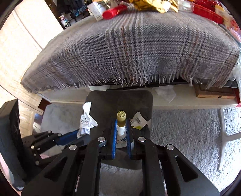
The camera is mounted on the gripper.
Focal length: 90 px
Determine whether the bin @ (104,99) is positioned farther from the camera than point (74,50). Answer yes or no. yes
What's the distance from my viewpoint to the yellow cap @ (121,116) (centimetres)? 11.8
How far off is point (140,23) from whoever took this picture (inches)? 4.1
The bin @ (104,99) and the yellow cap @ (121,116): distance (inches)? 5.9
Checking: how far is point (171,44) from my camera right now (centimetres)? 11.1
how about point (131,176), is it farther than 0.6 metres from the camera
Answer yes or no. no
